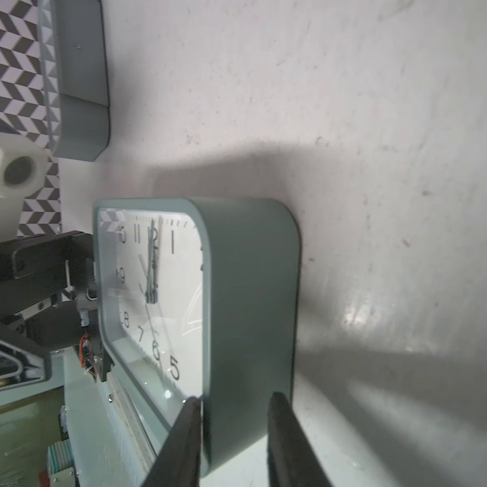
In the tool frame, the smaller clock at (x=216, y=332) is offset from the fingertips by 0 centimetres to the right, 3 centimetres up and 0 centimetres forward.
